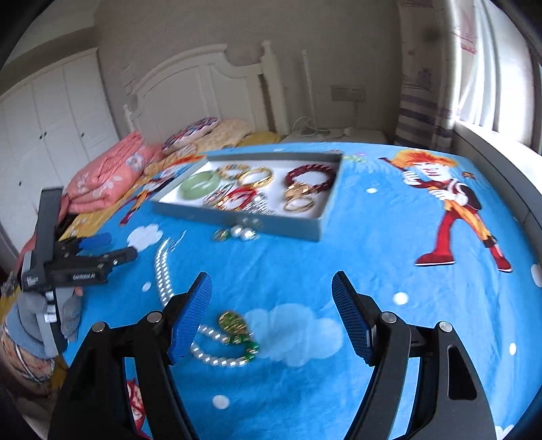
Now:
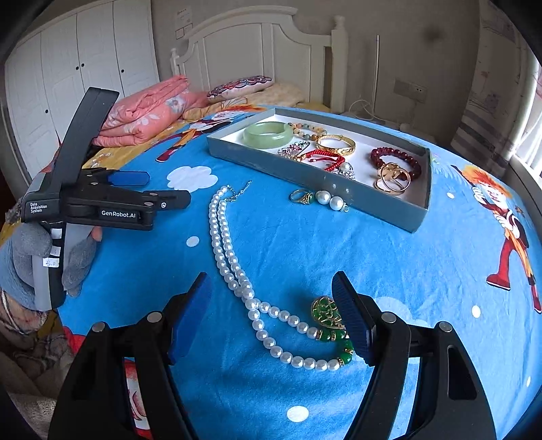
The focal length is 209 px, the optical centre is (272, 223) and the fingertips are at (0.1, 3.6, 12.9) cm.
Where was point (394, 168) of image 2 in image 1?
[300, 186]
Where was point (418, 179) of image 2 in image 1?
[330, 188]
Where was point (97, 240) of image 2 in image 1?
[79, 295]
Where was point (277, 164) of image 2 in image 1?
[202, 213]
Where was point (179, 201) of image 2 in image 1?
[128, 257]
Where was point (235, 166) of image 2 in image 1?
[175, 219]
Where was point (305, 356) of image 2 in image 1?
[220, 356]
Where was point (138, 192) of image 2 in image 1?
[95, 257]
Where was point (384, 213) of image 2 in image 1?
[287, 231]
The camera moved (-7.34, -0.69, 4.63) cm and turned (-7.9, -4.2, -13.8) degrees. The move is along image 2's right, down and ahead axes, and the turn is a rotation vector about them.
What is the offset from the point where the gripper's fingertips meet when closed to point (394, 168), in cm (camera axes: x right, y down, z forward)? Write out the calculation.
Match in image 1: (300, 186)
Lens distortion: too large to triangulate
Depth ≈ 20.6 cm
Right of the camera ≈ 14.1 cm
Down from the camera ≈ -6.4 cm
Offset = (right, down, depth) − fingertips = (14.1, -6.4, 20.6) − (0.1, 3.6, 12.9) = (14.0, -10.0, 7.7) cm
Is that point where the fingertips would close? no
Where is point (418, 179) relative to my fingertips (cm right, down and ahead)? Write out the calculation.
Match in image 1: (330, 188)
Lens distortion: too large to triangulate
Depth ≈ 22.3 cm
Right of the camera ≈ 19.2 cm
Down from the camera ≈ -5.8 cm
Offset = (right, down, depth) − fingertips = (19.2, -5.8, 22.3) − (0.1, 3.6, 12.9) = (19.1, -9.4, 9.4) cm
Is that point where the fingertips would close? no
